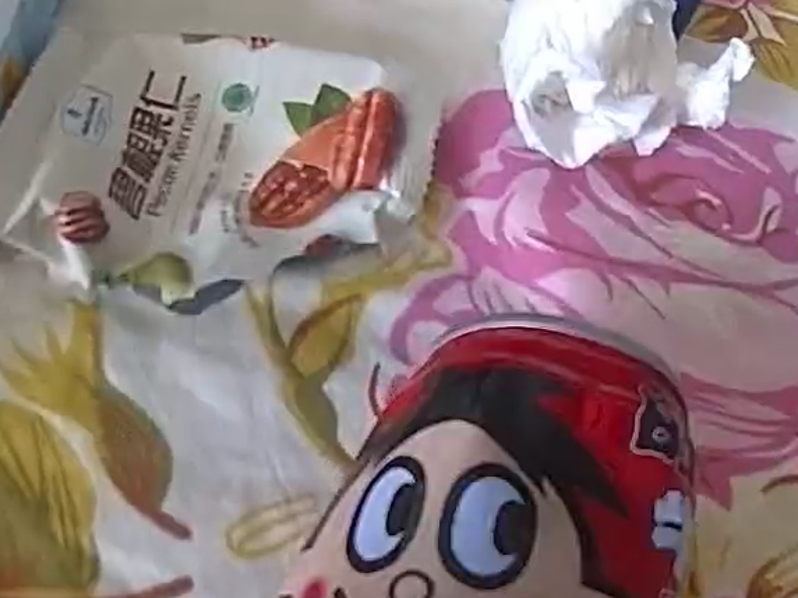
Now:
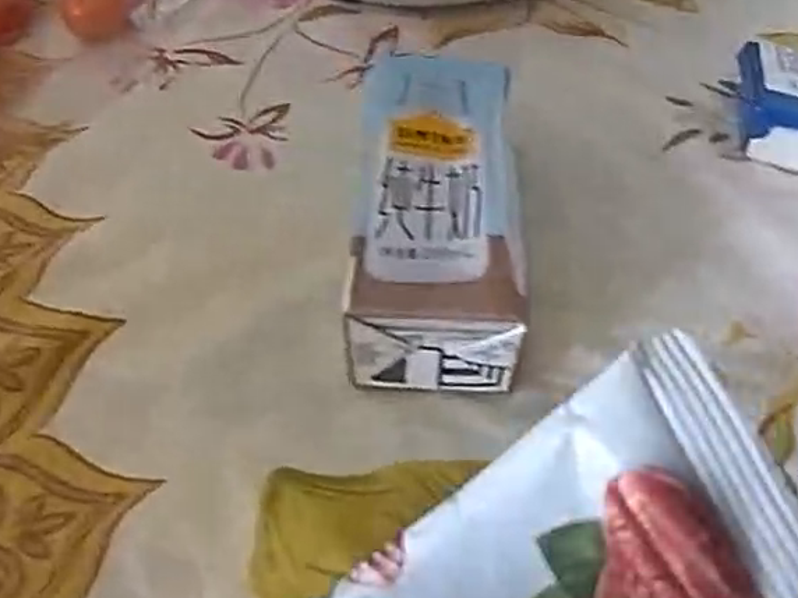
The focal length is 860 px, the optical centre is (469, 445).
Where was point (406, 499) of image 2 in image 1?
out of view
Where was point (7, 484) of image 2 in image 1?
out of view
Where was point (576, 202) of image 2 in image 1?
[135, 23]
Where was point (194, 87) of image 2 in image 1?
out of view
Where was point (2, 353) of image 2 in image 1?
out of view
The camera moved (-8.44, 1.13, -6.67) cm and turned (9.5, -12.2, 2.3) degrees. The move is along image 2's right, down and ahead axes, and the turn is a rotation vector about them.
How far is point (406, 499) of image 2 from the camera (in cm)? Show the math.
Same point in image 1: out of view, so can't triangulate
Depth ≈ 23.0 cm
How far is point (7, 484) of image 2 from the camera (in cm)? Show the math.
Same point in image 1: out of view, so can't triangulate
Depth ≈ 22.5 cm
